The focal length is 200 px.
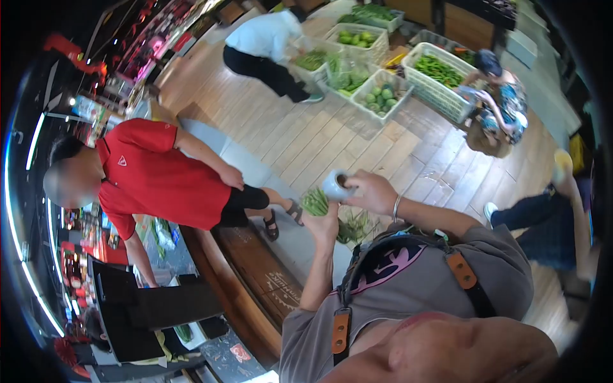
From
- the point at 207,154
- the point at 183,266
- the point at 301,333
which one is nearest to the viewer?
the point at 301,333

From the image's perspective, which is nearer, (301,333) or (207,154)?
(301,333)

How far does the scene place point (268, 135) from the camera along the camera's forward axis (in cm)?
201.6

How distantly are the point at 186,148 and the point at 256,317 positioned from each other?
2.724ft

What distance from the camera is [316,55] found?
5.709ft

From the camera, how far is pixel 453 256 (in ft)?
0.68

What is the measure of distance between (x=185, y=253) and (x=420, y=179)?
5.605ft

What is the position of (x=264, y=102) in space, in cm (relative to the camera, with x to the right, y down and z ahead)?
(-53.5, -113.9, 217.4)

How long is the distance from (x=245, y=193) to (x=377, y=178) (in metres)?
0.92

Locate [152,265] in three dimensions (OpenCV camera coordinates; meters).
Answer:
(-1.258, 0.569, 1.153)

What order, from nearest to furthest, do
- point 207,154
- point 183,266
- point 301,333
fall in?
point 301,333
point 207,154
point 183,266

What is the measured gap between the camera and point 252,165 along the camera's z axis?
1.99 metres

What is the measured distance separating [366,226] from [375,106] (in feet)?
4.15

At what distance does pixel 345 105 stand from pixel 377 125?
0.38 metres

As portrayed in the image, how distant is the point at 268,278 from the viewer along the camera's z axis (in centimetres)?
124.4

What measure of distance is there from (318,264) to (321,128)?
5.116 ft

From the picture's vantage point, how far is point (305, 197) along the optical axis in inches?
14.13

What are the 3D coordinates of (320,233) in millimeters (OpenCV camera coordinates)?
(25, 75, 377)

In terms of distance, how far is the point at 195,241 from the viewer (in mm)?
1153

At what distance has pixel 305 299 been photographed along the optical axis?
387 millimetres

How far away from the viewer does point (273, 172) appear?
182.4cm
